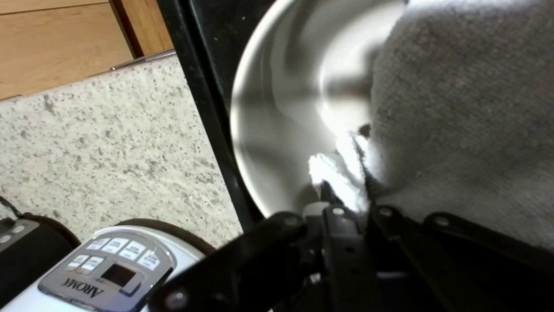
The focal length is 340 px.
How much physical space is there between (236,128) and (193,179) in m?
0.224

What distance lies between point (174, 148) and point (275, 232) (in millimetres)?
273

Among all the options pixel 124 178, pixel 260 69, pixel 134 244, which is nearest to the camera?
pixel 260 69

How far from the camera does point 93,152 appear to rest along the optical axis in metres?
0.411

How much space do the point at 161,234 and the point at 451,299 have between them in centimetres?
36.8

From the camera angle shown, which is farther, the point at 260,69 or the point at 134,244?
the point at 134,244

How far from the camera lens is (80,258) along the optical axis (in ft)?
1.161

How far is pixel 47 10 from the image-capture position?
1.034 meters

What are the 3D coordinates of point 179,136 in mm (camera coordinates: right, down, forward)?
(-100, -20, 351)

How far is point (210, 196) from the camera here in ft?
1.240

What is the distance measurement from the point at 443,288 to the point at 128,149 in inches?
14.66

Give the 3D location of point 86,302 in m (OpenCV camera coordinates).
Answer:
(-0.171, 0.131, 0.307)

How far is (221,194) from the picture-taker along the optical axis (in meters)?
0.370

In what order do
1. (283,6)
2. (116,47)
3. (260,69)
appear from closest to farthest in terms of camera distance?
(283,6)
(260,69)
(116,47)

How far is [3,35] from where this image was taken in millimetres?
929

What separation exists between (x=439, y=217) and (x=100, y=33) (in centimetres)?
132.7

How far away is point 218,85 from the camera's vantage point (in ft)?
0.829

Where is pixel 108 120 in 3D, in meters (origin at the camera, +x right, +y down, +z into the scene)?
(-0.185, -0.039, 0.376)

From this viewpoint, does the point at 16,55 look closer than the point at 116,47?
Yes

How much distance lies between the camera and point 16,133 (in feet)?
1.475

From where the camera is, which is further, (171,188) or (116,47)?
(116,47)

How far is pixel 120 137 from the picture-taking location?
38.2 centimetres

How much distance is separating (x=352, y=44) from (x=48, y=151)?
426mm
